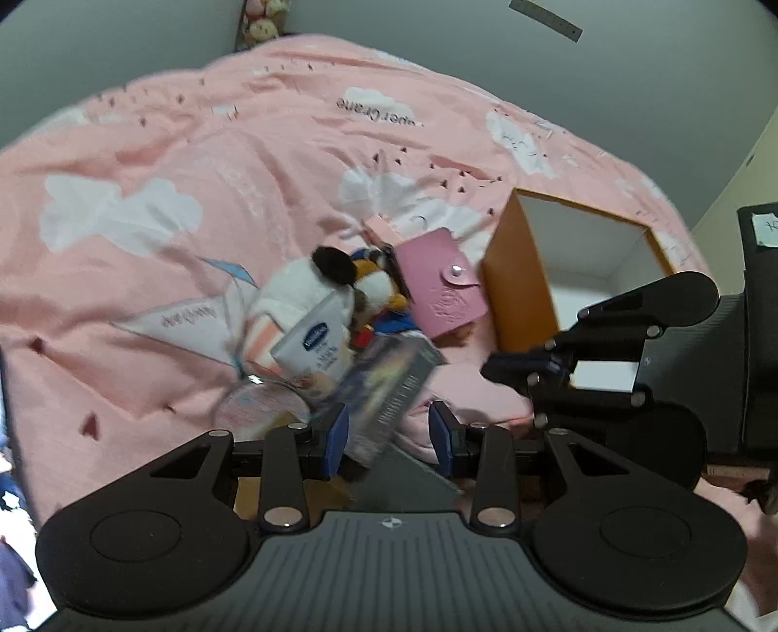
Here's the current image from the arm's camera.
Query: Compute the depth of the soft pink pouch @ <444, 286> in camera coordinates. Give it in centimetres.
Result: 36 centimetres.
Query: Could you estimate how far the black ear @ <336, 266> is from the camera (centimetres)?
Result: 26 centimetres.
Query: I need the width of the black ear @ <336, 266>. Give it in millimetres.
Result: 24 millimetres.
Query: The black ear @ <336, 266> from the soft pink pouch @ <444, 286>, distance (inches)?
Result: 5 inches.
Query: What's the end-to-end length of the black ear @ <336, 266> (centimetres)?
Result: 4 centimetres.
